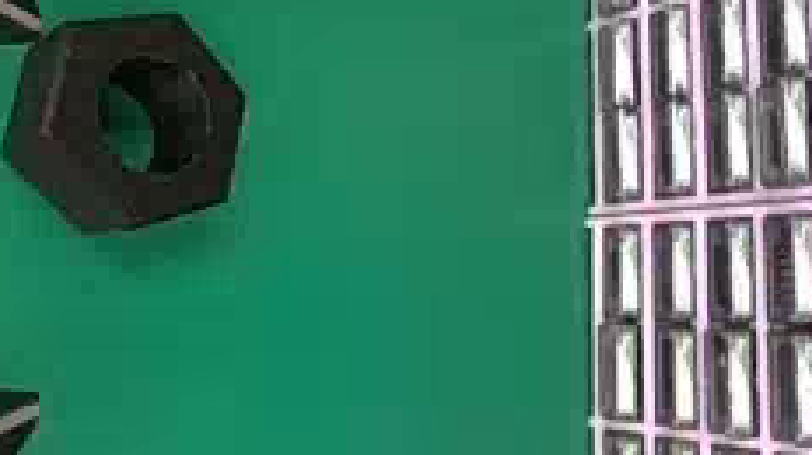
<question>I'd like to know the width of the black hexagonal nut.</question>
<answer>9.8 cm</answer>
